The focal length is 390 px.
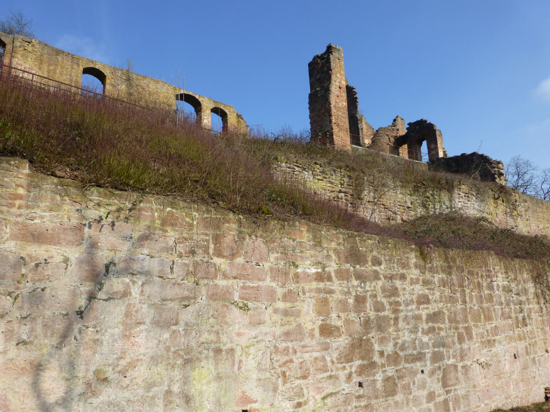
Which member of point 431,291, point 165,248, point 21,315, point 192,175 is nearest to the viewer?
point 21,315

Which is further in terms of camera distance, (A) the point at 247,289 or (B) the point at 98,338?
(A) the point at 247,289

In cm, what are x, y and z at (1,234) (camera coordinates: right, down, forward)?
(-229, 24, 329)

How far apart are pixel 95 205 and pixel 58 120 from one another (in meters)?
1.42

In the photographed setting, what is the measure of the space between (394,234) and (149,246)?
4825 millimetres

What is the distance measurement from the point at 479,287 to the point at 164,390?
641 centimetres

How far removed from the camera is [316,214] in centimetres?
597

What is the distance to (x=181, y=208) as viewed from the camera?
4272 millimetres

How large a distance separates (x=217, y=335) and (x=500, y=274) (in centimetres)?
676

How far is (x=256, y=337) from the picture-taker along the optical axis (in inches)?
176

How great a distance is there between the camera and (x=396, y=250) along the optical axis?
20.6ft

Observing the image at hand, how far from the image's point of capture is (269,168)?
888 centimetres

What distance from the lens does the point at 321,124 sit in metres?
14.5

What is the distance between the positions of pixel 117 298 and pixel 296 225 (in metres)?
2.37

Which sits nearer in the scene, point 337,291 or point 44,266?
point 44,266

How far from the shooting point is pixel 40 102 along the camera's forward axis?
470cm

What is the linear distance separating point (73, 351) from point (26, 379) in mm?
373

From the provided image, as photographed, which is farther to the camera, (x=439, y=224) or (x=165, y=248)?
(x=439, y=224)

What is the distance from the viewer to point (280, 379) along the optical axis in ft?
14.9

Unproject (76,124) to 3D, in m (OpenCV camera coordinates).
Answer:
(-2.31, -0.94, 4.56)

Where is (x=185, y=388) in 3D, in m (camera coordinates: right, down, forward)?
(-0.89, 1.82, 3.89)

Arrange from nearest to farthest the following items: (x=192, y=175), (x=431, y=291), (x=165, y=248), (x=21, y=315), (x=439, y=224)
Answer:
(x=21, y=315)
(x=165, y=248)
(x=192, y=175)
(x=431, y=291)
(x=439, y=224)

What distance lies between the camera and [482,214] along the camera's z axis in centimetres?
1441
